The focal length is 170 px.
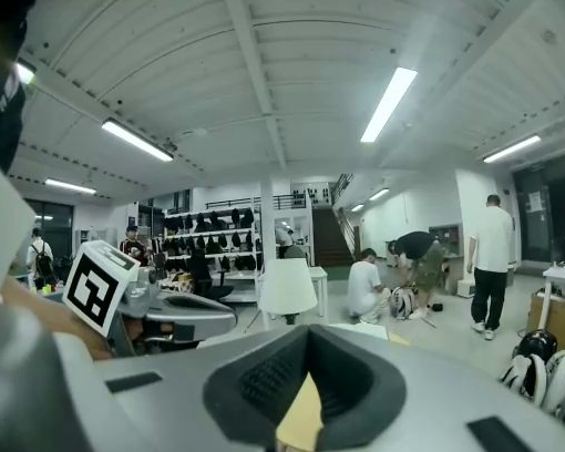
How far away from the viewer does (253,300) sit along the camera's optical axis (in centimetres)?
298.9

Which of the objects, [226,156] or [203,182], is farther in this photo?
[203,182]

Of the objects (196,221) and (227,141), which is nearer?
(227,141)

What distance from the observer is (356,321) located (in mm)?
1955

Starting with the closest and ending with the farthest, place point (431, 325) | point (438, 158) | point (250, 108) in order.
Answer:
point (431, 325) < point (250, 108) < point (438, 158)

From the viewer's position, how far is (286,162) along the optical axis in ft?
11.936

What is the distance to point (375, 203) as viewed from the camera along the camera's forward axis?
539.3 centimetres

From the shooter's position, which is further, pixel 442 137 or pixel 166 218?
pixel 166 218

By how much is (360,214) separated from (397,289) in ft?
11.752

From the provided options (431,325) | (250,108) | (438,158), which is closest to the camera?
(431,325)

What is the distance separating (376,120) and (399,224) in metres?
3.889

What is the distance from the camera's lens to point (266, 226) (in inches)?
140.67

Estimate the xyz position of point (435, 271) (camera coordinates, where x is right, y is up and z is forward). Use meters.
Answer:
(2.059, -0.592, 1.637)

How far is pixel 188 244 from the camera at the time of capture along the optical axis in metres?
3.194

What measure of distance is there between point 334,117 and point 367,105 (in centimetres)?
51.4

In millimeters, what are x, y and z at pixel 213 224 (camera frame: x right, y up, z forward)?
(-1356, 45, 3225)

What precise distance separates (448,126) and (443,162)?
3.297 feet

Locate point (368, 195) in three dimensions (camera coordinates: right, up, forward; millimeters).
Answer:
(2678, 1012, 4824)

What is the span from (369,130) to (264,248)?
2825mm

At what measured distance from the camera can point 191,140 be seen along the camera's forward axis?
2.629m

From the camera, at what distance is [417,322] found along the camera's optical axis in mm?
1538

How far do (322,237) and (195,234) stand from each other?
3.364 metres

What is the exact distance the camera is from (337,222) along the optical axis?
483.0cm
